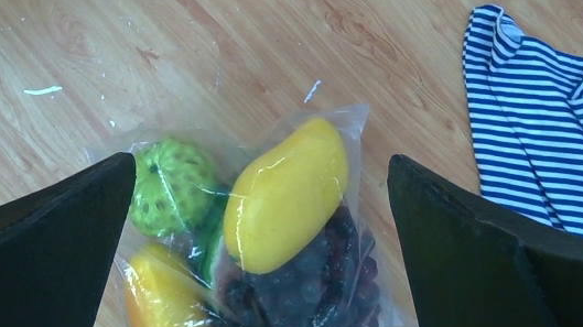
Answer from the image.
left/right shift for the striped cloth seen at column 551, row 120: Right: 0.258 metres.
left/right shift for the yellow oval fruit seen at column 287, row 194: Right: 0.013 metres.
left/right shift for the bag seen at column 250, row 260: Left: 0.011 metres.
the yellow oval fruit seen at column 287, row 194 z distance from camera: 0.284 metres.
